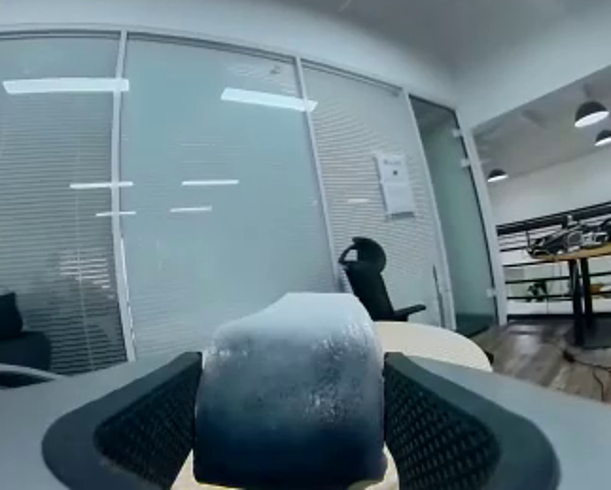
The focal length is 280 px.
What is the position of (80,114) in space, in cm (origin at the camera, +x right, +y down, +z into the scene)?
(-104.0, -58.5, 101.6)

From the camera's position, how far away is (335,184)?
170.8 centimetres

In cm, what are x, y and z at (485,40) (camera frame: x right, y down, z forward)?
(193.0, -208.9, 230.1)

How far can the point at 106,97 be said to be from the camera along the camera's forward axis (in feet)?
3.543

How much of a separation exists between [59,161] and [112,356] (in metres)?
0.875

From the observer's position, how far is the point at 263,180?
1467 millimetres

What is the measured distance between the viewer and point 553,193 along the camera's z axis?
3502 millimetres

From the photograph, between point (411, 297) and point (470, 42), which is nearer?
point (411, 297)

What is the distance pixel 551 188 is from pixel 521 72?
2272 mm

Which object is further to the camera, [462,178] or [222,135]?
[462,178]

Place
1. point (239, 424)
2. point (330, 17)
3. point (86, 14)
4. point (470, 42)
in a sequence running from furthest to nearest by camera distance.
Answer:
point (470, 42) > point (330, 17) > point (86, 14) > point (239, 424)

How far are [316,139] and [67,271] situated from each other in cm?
148.8

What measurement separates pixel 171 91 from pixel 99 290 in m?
1.022

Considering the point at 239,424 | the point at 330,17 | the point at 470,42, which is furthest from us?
the point at 470,42

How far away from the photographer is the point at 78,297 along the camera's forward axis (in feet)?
3.233

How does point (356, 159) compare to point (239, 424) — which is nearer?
point (239, 424)

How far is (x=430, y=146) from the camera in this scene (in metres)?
2.739

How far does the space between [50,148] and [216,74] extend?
3.086 feet

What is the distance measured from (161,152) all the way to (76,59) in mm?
692

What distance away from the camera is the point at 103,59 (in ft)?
3.507

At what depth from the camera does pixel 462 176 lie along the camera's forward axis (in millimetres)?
2707

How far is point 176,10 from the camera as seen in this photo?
127.4 centimetres

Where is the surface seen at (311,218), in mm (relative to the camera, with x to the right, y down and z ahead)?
(32, -147, 1590)
